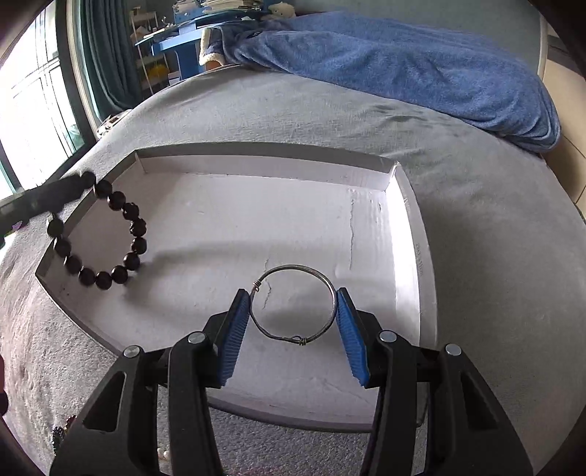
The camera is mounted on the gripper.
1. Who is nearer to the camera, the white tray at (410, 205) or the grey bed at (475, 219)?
The white tray.
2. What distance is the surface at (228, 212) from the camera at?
0.182 m.
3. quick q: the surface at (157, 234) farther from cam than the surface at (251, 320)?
Yes.
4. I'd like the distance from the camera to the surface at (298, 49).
0.568 m.
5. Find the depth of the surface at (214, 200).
0.192 m.
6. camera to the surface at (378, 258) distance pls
0.149 m.
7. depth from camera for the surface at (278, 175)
0.205 m.
